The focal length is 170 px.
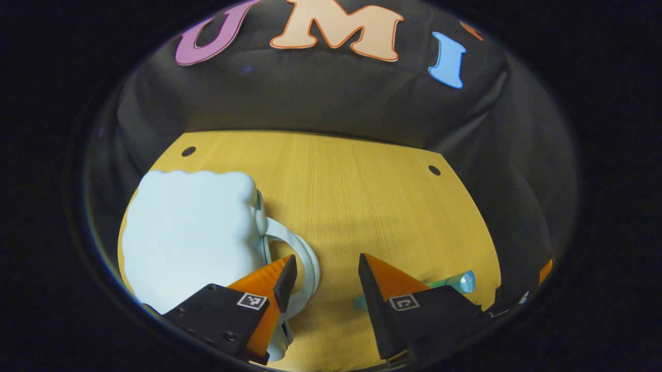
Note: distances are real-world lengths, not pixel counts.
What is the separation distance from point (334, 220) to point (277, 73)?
0.447 meters

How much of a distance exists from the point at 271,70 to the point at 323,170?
35.1 cm

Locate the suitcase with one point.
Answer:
(191, 232)

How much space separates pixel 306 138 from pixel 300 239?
38.9cm

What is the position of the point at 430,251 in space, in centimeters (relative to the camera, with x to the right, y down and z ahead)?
(22.0, 15.6, 29.7)

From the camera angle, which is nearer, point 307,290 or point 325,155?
point 307,290

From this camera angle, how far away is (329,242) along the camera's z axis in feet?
0.937

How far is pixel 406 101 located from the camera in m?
0.408

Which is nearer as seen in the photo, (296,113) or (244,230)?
(244,230)

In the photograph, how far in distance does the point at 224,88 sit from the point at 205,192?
416mm

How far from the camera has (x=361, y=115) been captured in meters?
0.460

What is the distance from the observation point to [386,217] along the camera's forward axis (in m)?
0.345

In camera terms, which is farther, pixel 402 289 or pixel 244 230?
pixel 244 230

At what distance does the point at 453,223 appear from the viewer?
14.31 inches

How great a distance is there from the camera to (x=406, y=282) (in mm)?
89

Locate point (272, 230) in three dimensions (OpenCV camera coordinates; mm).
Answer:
(-72, 55, 188)

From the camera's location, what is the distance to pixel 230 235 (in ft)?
0.433

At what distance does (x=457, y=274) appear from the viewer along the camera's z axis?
0.842ft
